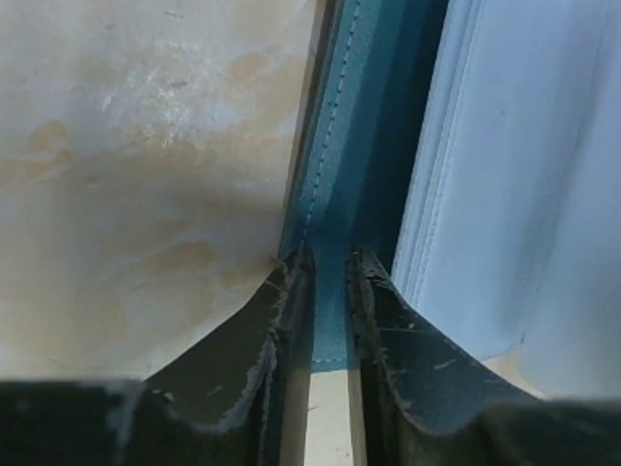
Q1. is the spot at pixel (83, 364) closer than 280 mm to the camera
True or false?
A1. True.

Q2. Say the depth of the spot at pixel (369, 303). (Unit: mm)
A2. About 116 mm.

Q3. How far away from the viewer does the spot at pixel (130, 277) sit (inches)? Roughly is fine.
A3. Depth: 5 in.

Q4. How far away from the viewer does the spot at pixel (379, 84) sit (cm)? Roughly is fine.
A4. The camera is 14 cm from the spot at pixel (379, 84).

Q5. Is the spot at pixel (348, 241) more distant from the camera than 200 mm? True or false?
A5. False.

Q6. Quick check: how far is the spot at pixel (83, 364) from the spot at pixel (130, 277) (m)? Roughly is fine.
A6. Somewhere around 0.02 m.

